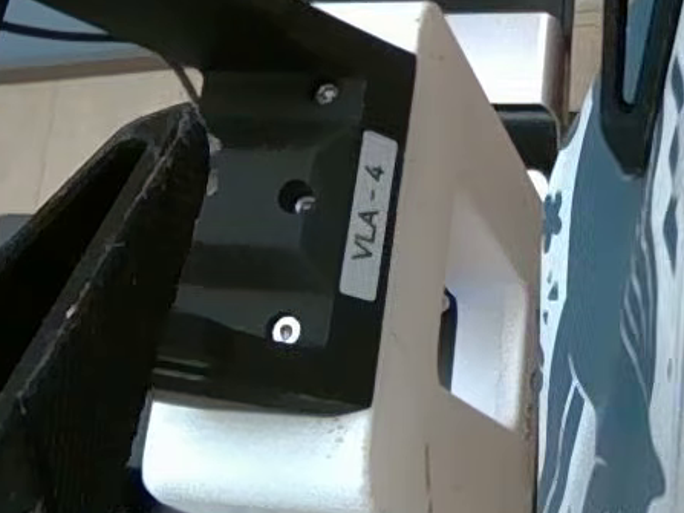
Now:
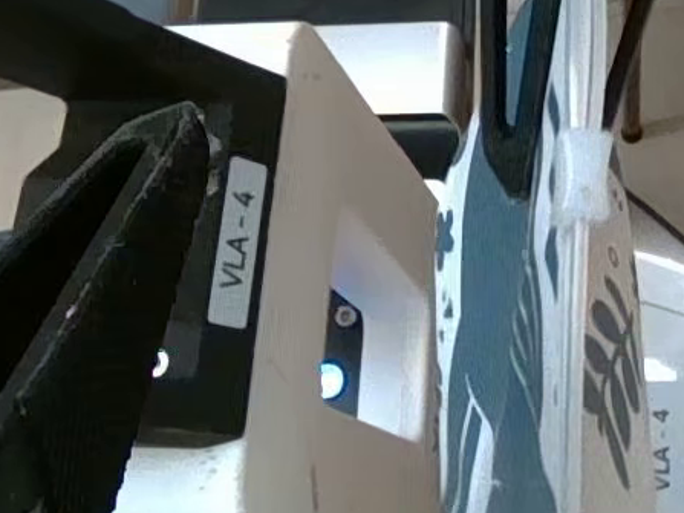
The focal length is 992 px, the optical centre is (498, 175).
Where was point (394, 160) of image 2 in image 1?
[501, 145]
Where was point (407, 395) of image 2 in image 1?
[503, 383]
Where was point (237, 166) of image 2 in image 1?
[370, 140]
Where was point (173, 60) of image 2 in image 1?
[313, 34]
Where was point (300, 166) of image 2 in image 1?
[425, 144]
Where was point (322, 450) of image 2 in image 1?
[434, 428]
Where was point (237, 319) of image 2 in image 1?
[367, 291]
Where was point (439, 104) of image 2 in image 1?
[539, 95]
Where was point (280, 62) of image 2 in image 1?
[411, 40]
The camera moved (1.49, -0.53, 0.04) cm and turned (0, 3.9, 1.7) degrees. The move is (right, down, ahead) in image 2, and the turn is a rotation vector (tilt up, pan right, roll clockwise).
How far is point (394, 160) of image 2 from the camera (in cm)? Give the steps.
In image 1: (501, 145)
Lens distortion: small
Without the rotation = (501, 145) rotated by (0, -3.9, -1.7) degrees = (433, 146)
Disparity in x = 433 − 394 = 39 px
Pixels from centre = 433 − 498 = -65 px
Depth = (focal length × move right − pixels from centre × move ahead) / disparity = (992 × 1.49 − (-65) × 0.04) / 39 = (1478.08 − (-2.6)) / 39 = 1480.68 / 39 = 38.0 cm
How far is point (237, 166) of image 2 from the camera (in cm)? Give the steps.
In image 1: (370, 140)
Lens distortion: small
Without the rotation = (370, 140) rotated by (0, -3.9, -1.7) degrees = (300, 144)
Disparity in x = 300 − 237 = 63 px
Pixels from centre = 300 − 498 = -198 px
Depth = (focal length × move right − pixels from centre × move ahead) / disparity = (992 × 1.49 − (-198) × 0.04) / 63 = (1478.08 − (-7.92)) / 63 = 1486 / 63 = 23.6 cm
